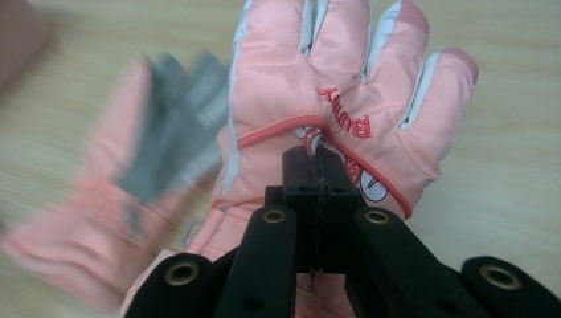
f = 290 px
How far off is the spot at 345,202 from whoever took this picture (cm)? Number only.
7.6
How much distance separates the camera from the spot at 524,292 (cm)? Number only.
5.1
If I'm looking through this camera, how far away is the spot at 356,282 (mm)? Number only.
73
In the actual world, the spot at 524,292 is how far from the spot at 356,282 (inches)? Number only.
1.3
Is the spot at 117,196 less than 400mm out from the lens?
yes
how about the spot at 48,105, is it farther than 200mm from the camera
yes
